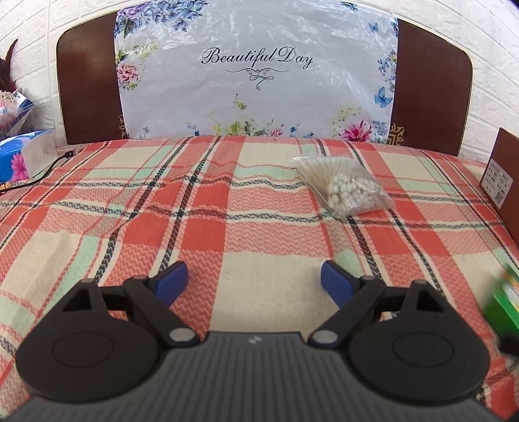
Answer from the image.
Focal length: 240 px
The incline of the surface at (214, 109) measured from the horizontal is 90°.
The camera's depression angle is 37°.
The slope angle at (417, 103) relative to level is 86°.
